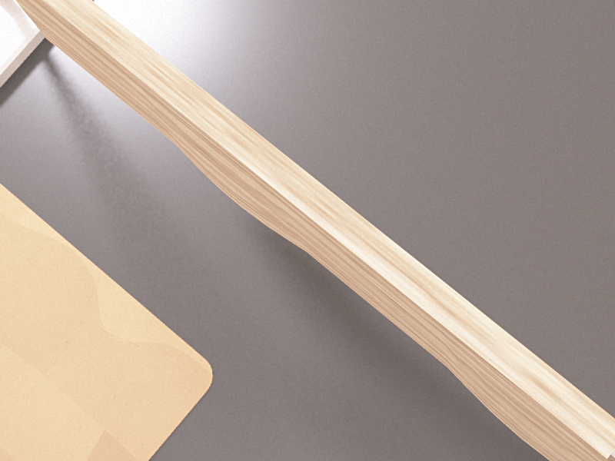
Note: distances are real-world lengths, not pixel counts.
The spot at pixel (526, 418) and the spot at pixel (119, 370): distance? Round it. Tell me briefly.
Looks like 0.29 metres.
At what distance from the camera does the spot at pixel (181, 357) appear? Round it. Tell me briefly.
Close to 0.77 metres.
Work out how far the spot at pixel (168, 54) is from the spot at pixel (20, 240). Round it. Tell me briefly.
Straight line: 0.12 metres.
